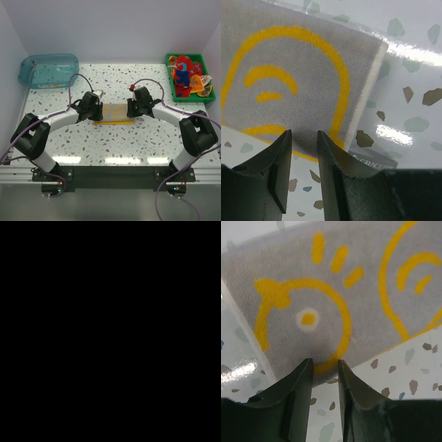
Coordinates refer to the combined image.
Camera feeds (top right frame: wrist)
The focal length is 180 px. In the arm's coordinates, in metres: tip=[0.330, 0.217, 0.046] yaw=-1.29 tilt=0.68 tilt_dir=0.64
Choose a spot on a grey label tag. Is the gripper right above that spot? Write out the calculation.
Grey label tag: at (371, 161)
Where the gripper would land: (306, 131)
Error right in the picture ≈ 0.058 m
Error up in the picture ≈ -0.036 m
Picture right, in the arm's axes = (cos(yaw), sin(yaw)) = (cos(-1.29), sin(-1.29)) = (0.277, -0.961)
Picture up, in the arm's axes = (-sin(yaw), cos(yaw)) = (0.961, 0.277)
Move = error right · picture right + error up · picture up = 0.058 · (0.277, -0.961) + (-0.036) · (0.961, 0.277) = (-0.019, -0.066) m
Target = tip + move = (0.330, 0.217) + (-0.019, -0.066) = (0.311, 0.151) m
Distance to move = √((-0.019)² + (-0.066)²) = 0.069 m
Lined up (within 0.02 m)? 0.069 ≥ 0.02, so no
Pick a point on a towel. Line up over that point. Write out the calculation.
Towel: at (293, 60)
Where the gripper would land: (306, 131)
Error right in the picture ≈ -0.013 m
Error up in the picture ≈ 0.060 m
Picture right, in the arm's axes = (cos(yaw), sin(yaw)) = (cos(-1.29), sin(-1.29)) = (0.277, -0.961)
Picture up, in the arm's axes = (-sin(yaw), cos(yaw)) = (0.961, 0.277)
Move = error right · picture right + error up · picture up = -0.013 · (0.277, -0.961) + 0.060 · (0.961, 0.277) = (0.054, 0.029) m
Target = tip + move = (0.330, 0.217) + (0.054, 0.029) = (0.384, 0.246) m
Distance to move = √(0.054² + 0.029²) = 0.061 m
Lined up before moving (within 0.02 m)? 0.061 ≥ 0.02, so no
